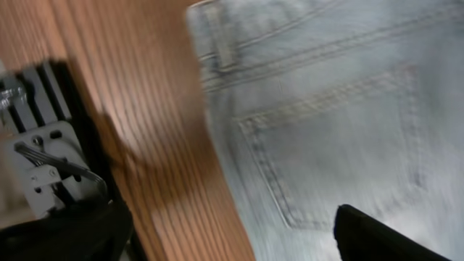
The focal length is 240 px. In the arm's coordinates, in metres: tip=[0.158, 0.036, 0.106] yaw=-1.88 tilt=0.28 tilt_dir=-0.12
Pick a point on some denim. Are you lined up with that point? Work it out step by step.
Denim: pixel (332, 73)
Spot straight below the gripper: (239, 145)
Error right in the picture ≈ 0.075 m
Error up in the picture ≈ 0.063 m
Picture right, in the arm's axes = (cos(yaw), sin(yaw)) = (cos(-1.88), sin(-1.88)) = (-0.304, -0.953)
Picture up, in the arm's axes = (-sin(yaw), cos(yaw)) = (0.953, -0.304)
Move = error right × picture right + error up × picture up = 0.075 × (-0.304, -0.953) + 0.063 × (0.953, -0.304) = (0.037, -0.091) m
New position = tip + move = (0.158, 0.036) + (0.037, -0.091) = (0.195, -0.055) m
Length of the move = √(0.037² + (-0.091)²) = 0.098 m
Lined up (within 0.02 m)? 0.098 ≥ 0.02, so no
